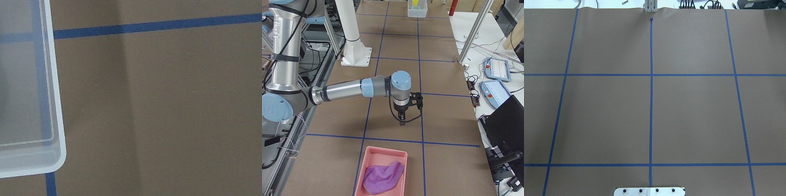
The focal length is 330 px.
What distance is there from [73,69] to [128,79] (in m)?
0.062

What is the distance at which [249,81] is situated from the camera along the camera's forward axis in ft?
1.297

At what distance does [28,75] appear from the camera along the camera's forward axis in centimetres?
35.6

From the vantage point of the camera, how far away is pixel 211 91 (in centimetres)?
38.8

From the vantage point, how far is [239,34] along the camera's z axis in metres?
0.396

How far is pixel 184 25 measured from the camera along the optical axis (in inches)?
15.20

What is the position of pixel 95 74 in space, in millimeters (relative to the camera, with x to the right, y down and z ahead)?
(-39, -26, 368)

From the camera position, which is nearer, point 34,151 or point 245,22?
point 34,151

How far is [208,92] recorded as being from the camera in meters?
0.387

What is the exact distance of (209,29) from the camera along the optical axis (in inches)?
15.37

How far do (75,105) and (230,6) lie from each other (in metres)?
0.212

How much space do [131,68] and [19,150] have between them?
0.152m

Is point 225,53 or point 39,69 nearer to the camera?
point 39,69

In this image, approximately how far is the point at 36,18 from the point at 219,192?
28.1cm

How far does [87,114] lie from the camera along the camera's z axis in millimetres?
365

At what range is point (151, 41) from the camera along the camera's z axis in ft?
1.244

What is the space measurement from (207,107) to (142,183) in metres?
0.112

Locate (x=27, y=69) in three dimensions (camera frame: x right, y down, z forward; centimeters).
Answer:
(-11.3, -3.2, 35.6)

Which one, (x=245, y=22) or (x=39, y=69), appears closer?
(x=39, y=69)

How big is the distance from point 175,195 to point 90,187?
9.4cm

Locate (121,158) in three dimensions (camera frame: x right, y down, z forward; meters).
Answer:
(-0.011, 0.066, 0.369)
